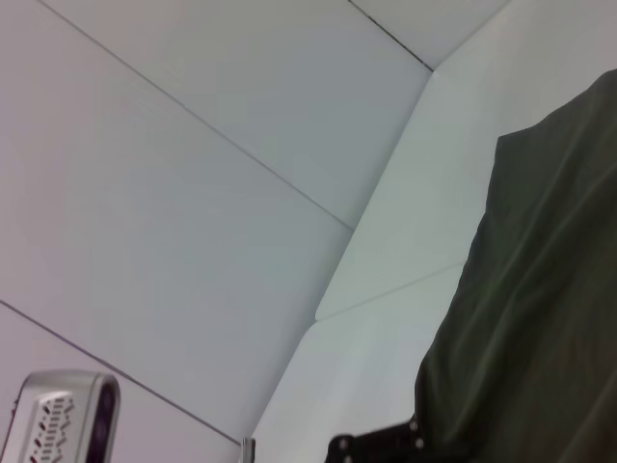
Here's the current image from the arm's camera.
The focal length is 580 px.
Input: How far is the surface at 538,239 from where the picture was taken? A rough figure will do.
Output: approx. 47 centimetres
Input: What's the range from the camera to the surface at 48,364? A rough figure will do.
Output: approx. 79 centimetres
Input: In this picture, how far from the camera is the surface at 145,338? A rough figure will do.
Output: approx. 84 centimetres
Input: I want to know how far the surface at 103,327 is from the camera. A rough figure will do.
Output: approx. 83 centimetres
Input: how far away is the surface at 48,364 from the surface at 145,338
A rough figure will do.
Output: approx. 13 centimetres
